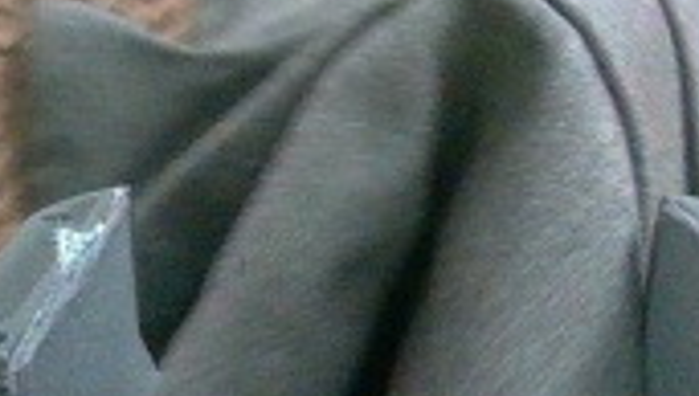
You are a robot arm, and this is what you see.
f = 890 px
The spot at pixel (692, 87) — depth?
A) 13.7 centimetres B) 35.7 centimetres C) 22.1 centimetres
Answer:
A
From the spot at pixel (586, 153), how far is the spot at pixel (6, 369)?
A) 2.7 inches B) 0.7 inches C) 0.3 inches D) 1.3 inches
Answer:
A
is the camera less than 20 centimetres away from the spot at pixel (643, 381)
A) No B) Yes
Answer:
B
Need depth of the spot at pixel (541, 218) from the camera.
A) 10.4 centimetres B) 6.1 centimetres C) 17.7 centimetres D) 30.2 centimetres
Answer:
A
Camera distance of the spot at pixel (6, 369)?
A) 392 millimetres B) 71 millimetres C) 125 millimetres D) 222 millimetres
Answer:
B
